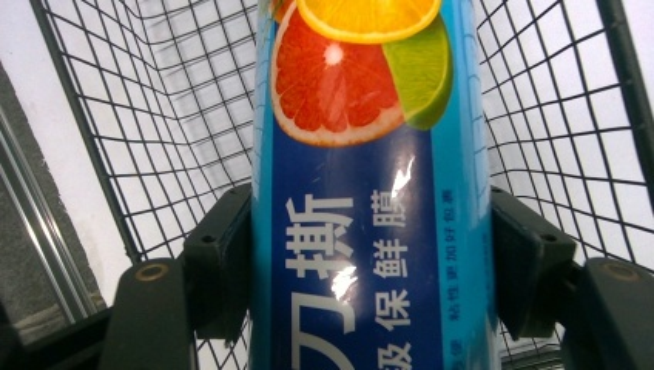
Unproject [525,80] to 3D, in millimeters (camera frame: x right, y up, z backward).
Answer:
(95, 50, -159)

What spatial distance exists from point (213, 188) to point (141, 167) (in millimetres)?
41

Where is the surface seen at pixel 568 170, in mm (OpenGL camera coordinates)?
(117, 7, -162)

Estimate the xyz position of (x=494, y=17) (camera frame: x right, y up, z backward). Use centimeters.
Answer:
(8.0, 8.0, -15.8)

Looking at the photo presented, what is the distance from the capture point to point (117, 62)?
169mm

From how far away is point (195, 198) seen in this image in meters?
0.175

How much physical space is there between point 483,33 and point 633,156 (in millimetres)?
92

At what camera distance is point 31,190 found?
938 millimetres

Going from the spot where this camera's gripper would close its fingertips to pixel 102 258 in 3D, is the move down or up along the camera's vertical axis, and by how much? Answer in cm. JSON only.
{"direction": "down", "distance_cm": 3.3}

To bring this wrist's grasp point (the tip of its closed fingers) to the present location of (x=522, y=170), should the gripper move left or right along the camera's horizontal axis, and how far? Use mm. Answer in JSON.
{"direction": "right", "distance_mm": 87}

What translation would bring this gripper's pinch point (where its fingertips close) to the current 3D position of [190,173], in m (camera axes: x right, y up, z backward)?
(-0.081, 0.014, -0.062)

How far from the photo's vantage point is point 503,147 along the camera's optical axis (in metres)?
0.164

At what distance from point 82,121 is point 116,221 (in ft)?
0.104

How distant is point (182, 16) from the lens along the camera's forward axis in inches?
6.65

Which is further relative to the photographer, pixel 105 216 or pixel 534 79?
pixel 105 216

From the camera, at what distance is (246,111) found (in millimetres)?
171

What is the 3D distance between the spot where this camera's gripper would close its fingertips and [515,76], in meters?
0.109

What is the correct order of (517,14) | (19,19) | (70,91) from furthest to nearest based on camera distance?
1. (19,19)
2. (517,14)
3. (70,91)

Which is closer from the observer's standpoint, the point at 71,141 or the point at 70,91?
the point at 70,91

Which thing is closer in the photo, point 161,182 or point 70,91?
point 70,91

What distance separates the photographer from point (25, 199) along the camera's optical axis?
943mm

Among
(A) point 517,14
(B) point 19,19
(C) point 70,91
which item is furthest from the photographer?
(B) point 19,19

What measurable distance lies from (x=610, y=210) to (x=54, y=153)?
11.49 inches

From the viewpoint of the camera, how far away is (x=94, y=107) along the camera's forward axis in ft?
0.584

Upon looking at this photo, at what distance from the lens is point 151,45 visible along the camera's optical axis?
0.561ft

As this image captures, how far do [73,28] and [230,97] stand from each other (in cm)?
9.2

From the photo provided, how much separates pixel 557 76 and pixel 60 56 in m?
0.199
